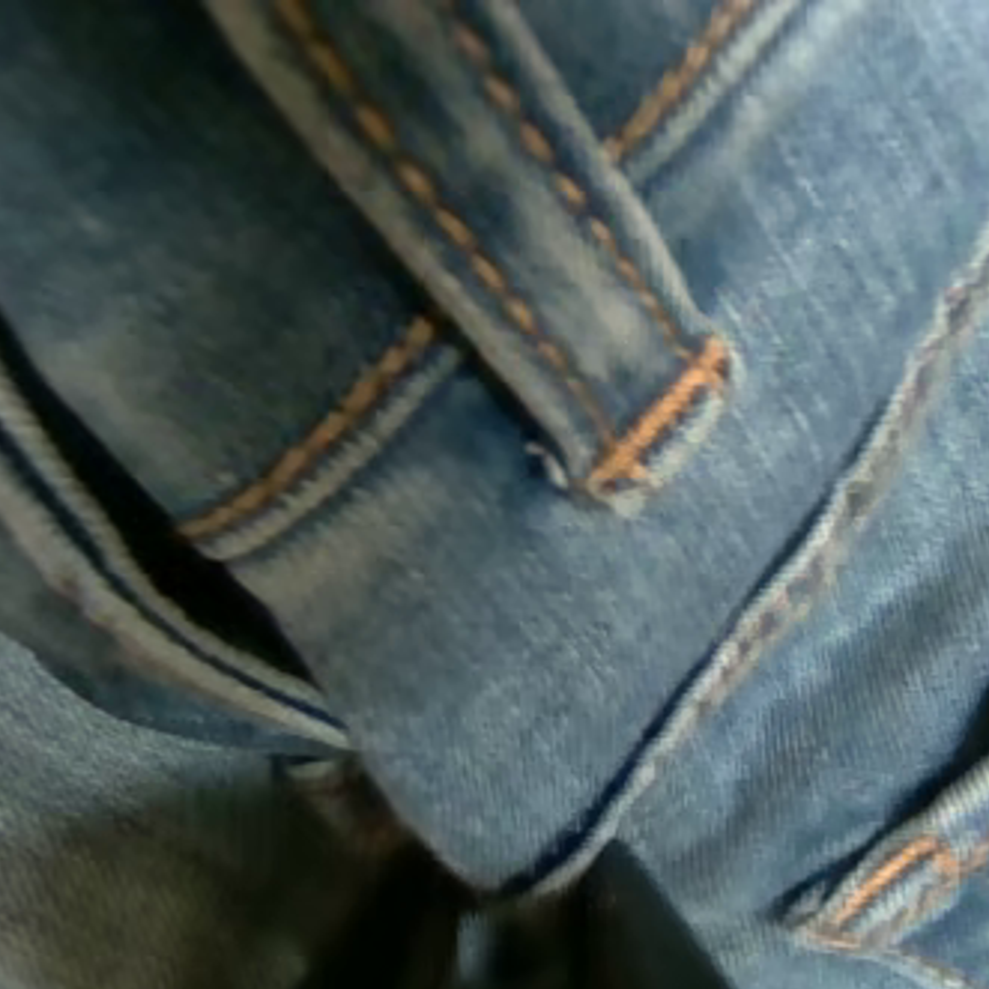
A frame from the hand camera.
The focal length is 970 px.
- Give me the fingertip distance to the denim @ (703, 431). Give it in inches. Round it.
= 2
